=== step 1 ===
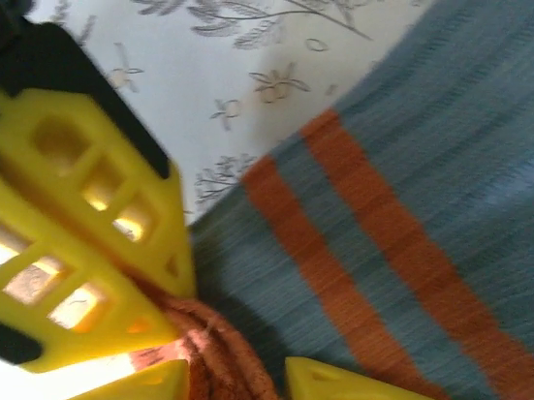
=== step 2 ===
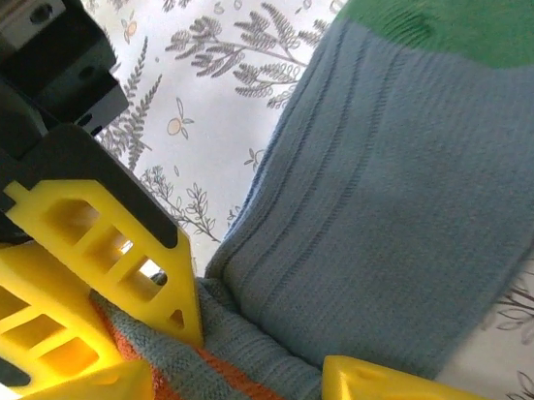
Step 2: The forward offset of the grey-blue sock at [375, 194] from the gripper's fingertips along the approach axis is 2.9 cm.
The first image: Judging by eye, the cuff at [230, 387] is 8.9 cm from the camera.
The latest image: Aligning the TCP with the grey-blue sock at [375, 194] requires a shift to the right.
